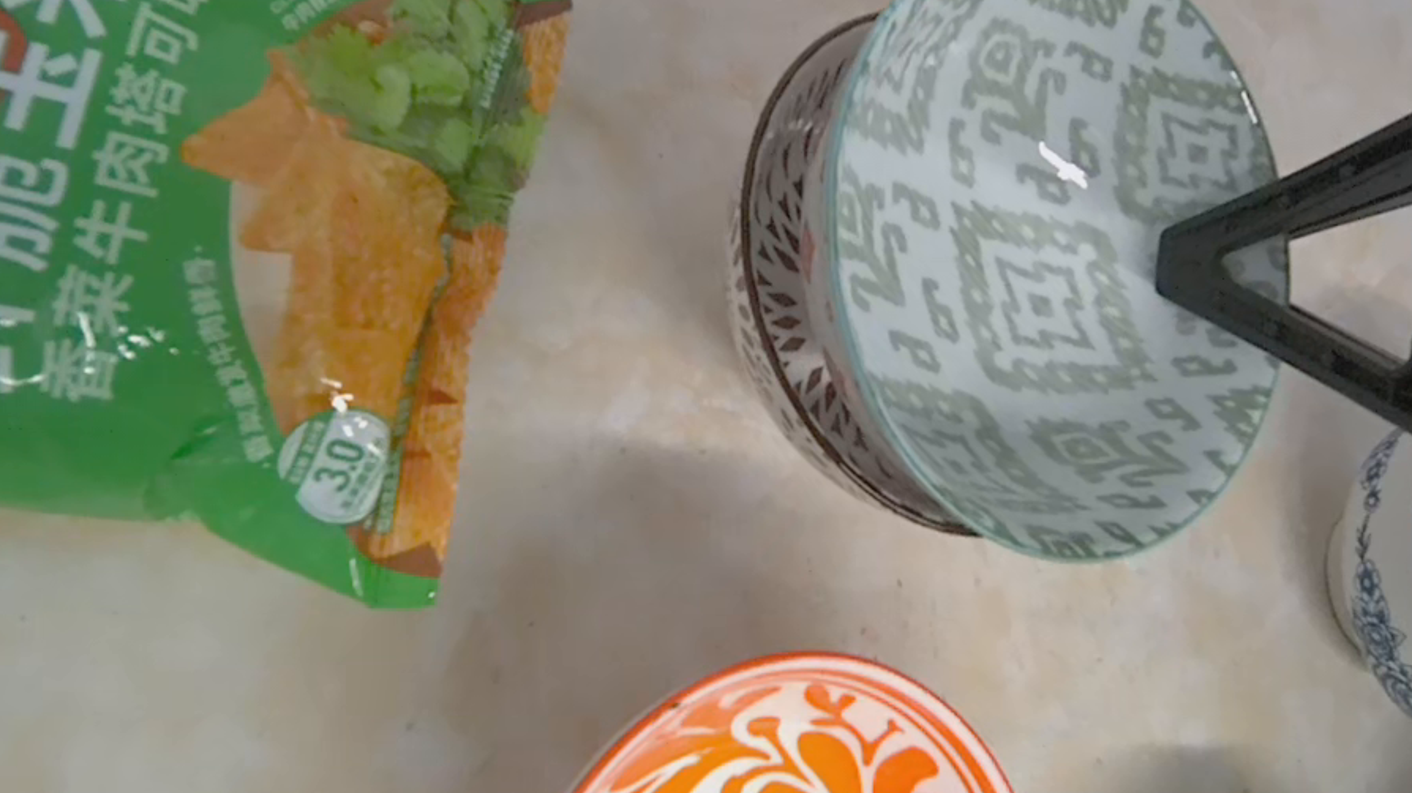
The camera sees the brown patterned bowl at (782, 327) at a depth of 0.203 m.
